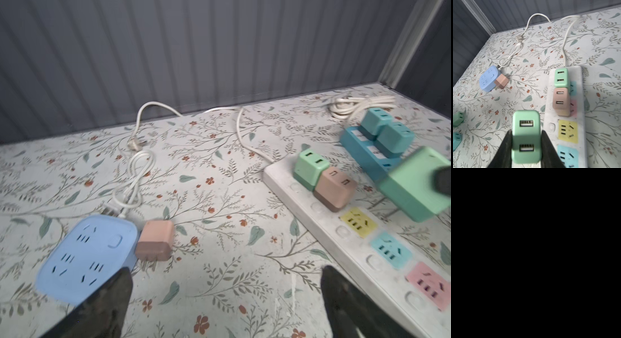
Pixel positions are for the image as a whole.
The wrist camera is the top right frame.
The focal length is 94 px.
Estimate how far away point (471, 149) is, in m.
0.299
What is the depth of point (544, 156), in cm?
7.6
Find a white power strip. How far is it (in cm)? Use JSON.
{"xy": [580, 112], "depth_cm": 18.2}
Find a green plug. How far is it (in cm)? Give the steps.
Location: (525, 116)
Edge pixels: (512, 137), (540, 136)
Span in pixels = sqrt((540 - 512)**2 + (137 - 136)**2) = 28 px
Physical span ~ 2.5 cm
Depth = focal length * physical span / span in pixels = 94 * 2.5 / 28 = 8.4 cm
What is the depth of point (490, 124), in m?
0.312
